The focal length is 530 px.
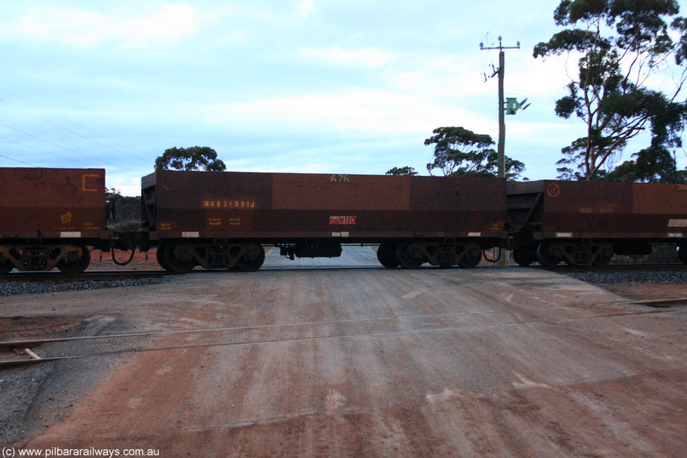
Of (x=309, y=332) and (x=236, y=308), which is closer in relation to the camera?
(x=309, y=332)

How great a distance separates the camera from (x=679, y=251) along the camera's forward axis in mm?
20469

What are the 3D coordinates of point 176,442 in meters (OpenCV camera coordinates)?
(-1.36, 1.74, 4.35)

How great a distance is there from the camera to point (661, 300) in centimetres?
1030

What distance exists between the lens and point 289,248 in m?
17.1

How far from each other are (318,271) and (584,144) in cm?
3247

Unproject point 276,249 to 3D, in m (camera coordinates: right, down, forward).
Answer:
(-5.27, 1.64, 42.03)

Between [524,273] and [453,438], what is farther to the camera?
[524,273]

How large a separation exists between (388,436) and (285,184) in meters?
12.1

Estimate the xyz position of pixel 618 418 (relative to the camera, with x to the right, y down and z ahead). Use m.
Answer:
(2.57, 1.77, 4.97)

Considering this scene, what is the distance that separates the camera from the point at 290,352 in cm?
659

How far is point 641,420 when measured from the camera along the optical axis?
4.93 metres

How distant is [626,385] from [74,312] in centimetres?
805

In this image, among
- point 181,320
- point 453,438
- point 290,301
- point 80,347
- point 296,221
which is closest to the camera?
point 453,438

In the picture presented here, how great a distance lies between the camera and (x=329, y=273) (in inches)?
574

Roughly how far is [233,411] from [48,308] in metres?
5.87

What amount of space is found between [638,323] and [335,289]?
5562 mm

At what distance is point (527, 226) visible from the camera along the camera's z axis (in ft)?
59.6

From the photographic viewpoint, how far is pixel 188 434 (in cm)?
448

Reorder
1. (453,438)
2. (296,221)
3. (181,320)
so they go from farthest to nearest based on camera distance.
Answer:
1. (296,221)
2. (181,320)
3. (453,438)

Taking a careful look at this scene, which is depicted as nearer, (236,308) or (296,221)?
(236,308)

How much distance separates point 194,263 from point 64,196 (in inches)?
156

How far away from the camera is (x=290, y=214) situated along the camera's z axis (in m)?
16.1
